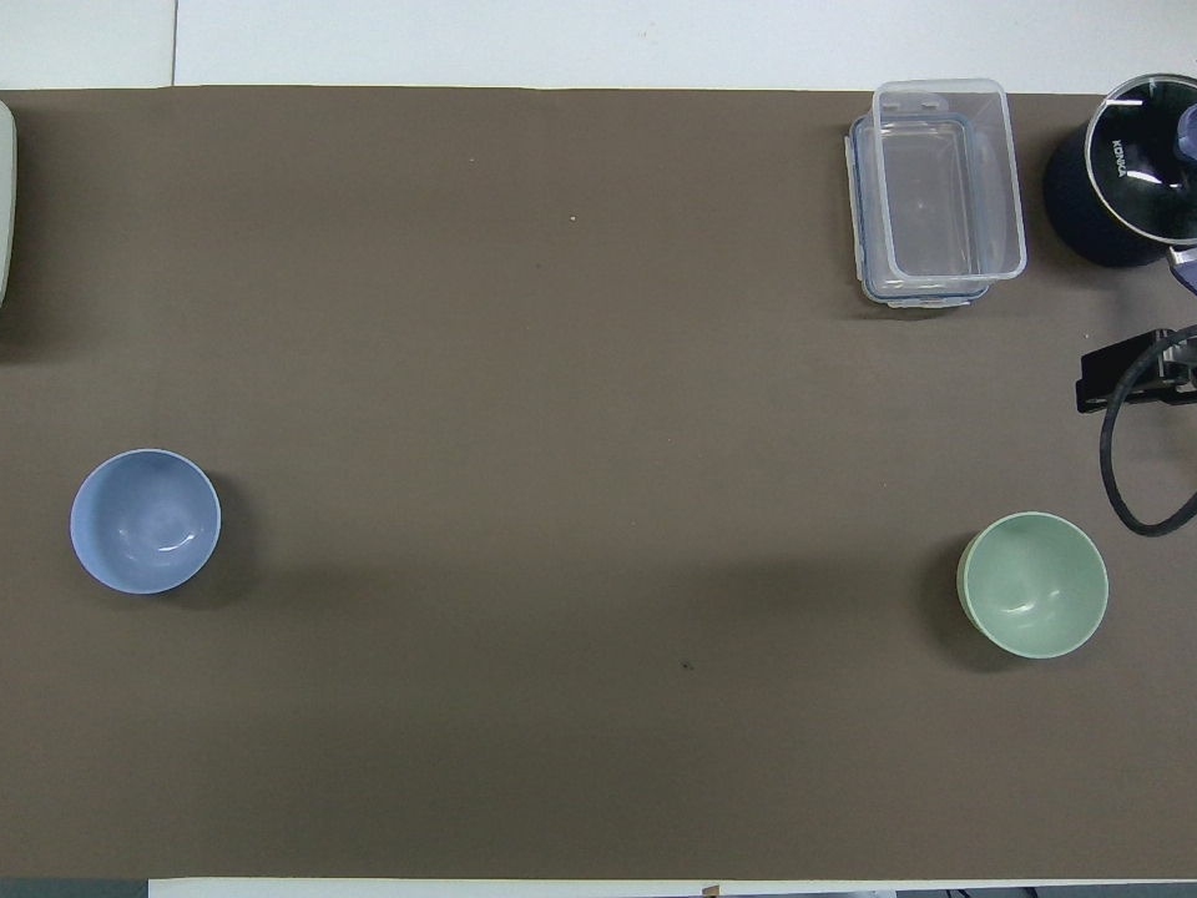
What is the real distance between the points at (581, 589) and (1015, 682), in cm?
43.2
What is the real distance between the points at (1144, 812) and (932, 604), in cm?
27.2
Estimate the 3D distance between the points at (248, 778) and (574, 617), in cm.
34.8
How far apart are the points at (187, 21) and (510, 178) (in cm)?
39.0
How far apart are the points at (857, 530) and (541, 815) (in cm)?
41.4
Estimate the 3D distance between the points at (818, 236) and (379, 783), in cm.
70.2
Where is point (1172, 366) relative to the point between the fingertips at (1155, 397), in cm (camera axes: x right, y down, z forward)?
-6.5, -1.0, -10.1
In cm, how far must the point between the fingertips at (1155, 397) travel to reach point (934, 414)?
31.5
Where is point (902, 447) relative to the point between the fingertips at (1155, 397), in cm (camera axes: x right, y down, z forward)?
-2.3, 3.1, 31.4
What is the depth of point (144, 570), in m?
0.824
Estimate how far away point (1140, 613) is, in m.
0.841
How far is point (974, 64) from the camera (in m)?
0.907
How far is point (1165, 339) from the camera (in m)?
0.442
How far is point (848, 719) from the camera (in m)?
0.828
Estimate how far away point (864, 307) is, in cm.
87.9
